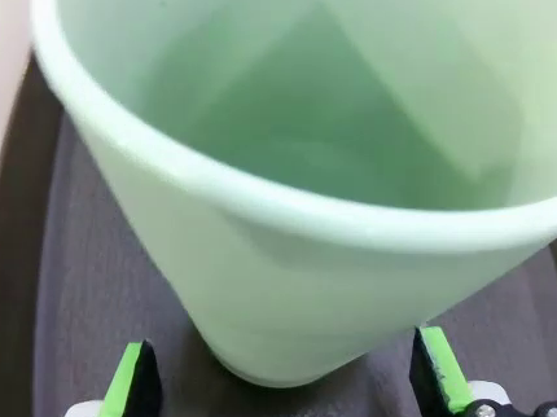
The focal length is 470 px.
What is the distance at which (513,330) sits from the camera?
0.197m

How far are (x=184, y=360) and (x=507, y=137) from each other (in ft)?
0.474

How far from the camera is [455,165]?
116mm

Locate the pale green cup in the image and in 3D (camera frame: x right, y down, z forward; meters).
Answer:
(340,134), at (0.018, -0.022, 0.139)

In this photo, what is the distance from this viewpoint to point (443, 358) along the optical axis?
11.8 cm

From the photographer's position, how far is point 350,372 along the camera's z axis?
18.4cm

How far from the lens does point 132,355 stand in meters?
0.121

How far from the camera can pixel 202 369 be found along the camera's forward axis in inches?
7.08

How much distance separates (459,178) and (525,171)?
0.083ft

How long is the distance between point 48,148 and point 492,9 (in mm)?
211

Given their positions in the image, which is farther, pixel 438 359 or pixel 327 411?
pixel 327 411

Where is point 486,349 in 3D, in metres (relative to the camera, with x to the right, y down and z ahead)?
(0.093, 0.063, 0.191)

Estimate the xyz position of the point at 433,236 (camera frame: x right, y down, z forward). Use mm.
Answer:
(17, 3, 50)

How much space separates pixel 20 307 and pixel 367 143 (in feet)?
0.507

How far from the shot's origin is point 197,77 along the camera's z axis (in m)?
0.118

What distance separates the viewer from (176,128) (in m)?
0.123

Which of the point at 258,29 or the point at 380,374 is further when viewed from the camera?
the point at 380,374

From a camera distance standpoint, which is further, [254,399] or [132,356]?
[254,399]
